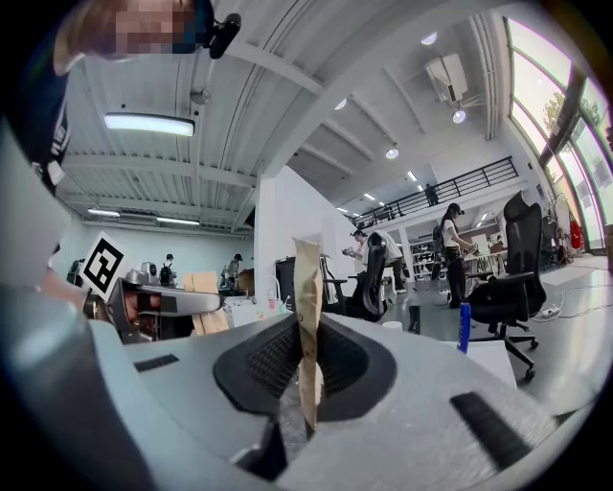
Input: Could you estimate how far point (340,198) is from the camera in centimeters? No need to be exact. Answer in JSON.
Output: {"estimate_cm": 786}
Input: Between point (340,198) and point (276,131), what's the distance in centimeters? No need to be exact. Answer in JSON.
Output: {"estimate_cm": 672}
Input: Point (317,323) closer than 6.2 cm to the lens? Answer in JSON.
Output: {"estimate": false}
